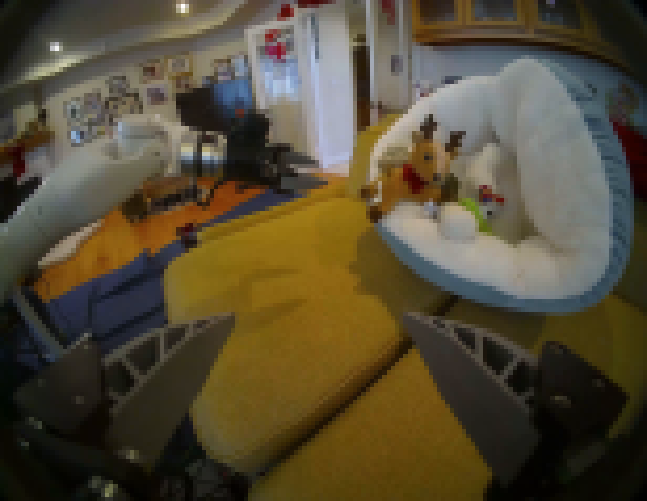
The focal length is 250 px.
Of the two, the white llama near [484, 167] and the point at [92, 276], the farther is the point at [92, 276].
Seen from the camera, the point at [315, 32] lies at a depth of 2787 mm.
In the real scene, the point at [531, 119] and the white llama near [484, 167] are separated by 141 mm, point to point.
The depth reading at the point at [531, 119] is 297 mm.
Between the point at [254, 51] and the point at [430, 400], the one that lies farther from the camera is the point at [254, 51].
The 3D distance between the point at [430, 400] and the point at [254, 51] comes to 4025 mm.
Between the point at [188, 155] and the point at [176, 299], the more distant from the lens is the point at [176, 299].
